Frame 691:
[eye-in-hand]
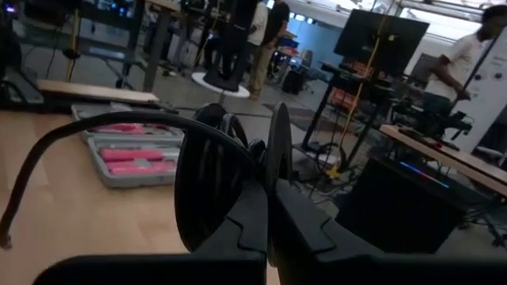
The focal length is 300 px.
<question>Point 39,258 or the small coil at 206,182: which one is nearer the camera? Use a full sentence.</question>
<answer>Comparing how far point 39,258 and the small coil at 206,182 are from the camera, the nearer is the small coil at 206,182.</answer>
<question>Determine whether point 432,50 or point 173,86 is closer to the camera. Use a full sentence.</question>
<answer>Looking at point 432,50 and point 173,86, what sits nearer the lens is point 173,86.</answer>
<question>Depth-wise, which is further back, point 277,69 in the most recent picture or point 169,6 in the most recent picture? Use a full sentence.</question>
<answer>For point 277,69 in the most recent picture versus point 169,6 in the most recent picture, the deeper object is point 277,69 in the most recent picture.</answer>
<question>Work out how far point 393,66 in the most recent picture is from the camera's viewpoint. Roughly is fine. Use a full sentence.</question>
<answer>Point 393,66 in the most recent picture lies at roughly 2.3 m from the camera.</answer>
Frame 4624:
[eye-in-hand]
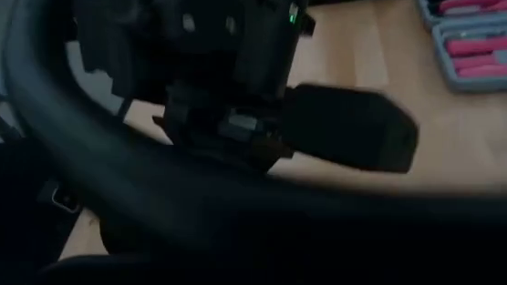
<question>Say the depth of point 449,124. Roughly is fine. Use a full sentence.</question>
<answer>Seen from the camera, point 449,124 lies at a depth of 0.4 m.</answer>
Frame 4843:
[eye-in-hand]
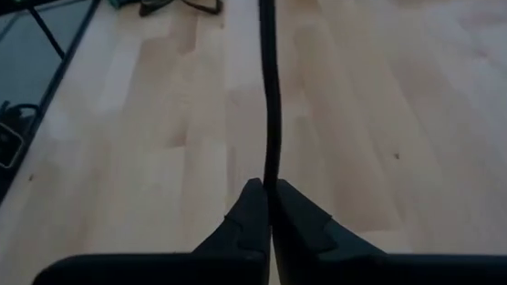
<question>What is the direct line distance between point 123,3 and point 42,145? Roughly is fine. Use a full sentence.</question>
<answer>The real-world distance between point 123,3 and point 42,145 is approximately 0.3 m.</answer>
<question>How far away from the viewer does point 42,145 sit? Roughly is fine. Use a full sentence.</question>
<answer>The depth of point 42,145 is 0.3 m.</answer>
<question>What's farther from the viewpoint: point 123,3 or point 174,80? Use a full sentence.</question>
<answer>In this photo, of point 123,3 and point 174,80, the more distant one is point 123,3.</answer>
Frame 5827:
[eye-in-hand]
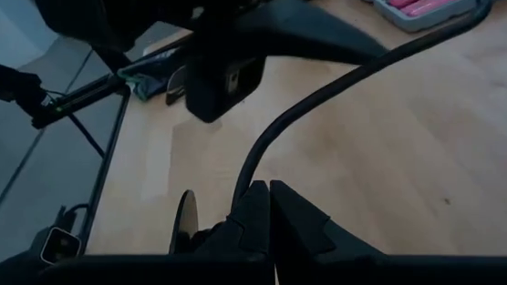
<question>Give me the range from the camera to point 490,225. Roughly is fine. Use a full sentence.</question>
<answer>The camera is separated from point 490,225 by 0.2 m.</answer>
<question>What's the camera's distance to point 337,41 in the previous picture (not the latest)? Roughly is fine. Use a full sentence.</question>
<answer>From the lens, point 337,41 in the previous picture (not the latest) is about 0.4 m away.</answer>
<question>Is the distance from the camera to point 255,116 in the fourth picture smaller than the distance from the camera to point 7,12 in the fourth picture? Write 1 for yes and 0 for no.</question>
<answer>1</answer>
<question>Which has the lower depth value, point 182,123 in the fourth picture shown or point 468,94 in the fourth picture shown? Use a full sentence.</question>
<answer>Between point 182,123 in the fourth picture shown and point 468,94 in the fourth picture shown, the lens is nearest to point 468,94 in the fourth picture shown.</answer>
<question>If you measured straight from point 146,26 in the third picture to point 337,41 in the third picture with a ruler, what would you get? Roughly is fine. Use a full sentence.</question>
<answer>The vector from point 146,26 in the third picture to point 337,41 in the third picture has a length of 0.3 m.</answer>
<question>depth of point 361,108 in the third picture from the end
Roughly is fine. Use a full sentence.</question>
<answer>The camera is separated from point 361,108 in the third picture from the end by 0.1 m.</answer>
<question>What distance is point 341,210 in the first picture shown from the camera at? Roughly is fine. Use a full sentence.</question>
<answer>The camera is separated from point 341,210 in the first picture shown by 2.1 m.</answer>
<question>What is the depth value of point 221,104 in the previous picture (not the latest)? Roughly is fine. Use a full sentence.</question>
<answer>In camera coordinates, point 221,104 in the previous picture (not the latest) has a depth of 0.3 m.</answer>
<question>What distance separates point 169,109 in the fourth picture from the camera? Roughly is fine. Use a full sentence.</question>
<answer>Point 169,109 in the fourth picture lies at roughly 0.5 m from the camera.</answer>
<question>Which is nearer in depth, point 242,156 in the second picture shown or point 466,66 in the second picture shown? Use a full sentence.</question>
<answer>In the comparison between point 242,156 in the second picture shown and point 466,66 in the second picture shown, the closer to the camera is point 242,156 in the second picture shown.</answer>
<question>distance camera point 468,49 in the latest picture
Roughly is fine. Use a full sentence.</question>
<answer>Along the camera's viewing axis, point 468,49 in the latest picture is 0.4 m out.</answer>
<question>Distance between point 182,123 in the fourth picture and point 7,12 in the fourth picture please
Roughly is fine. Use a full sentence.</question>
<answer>Taking depth into account, point 182,123 in the fourth picture and point 7,12 in the fourth picture are 5.1 m apart.</answer>
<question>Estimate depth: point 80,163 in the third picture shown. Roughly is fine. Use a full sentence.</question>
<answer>In camera coordinates, point 80,163 in the third picture shown has a depth of 0.3 m.</answer>
